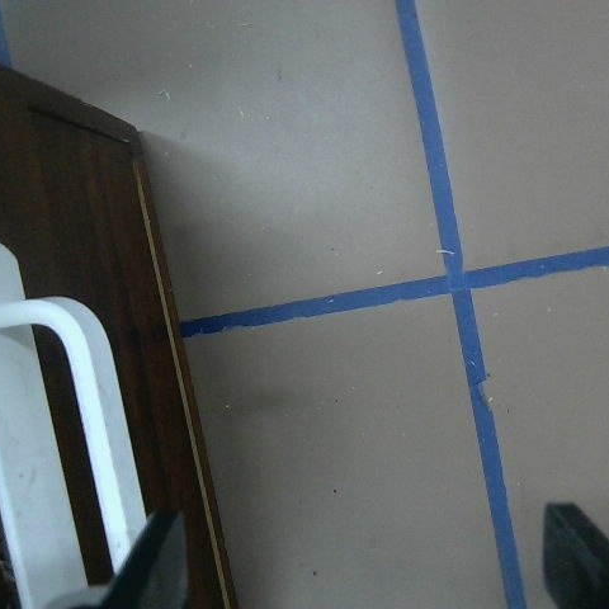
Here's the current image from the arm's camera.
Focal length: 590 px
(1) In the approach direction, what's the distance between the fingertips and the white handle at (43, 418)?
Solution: 3.7 centimeters.
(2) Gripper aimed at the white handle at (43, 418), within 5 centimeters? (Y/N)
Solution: N.
